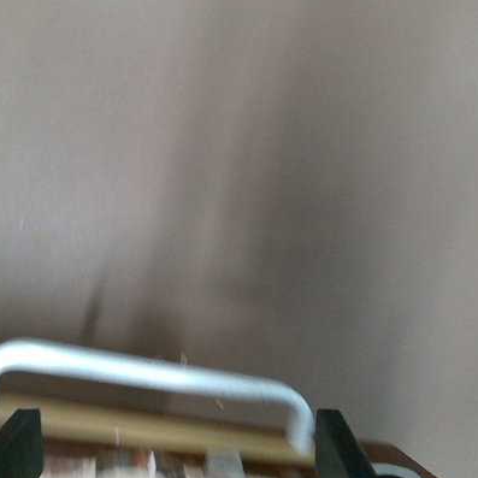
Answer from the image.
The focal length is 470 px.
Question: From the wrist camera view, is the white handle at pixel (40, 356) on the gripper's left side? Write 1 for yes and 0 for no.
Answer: 1

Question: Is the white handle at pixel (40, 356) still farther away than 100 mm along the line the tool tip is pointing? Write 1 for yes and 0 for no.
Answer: 0

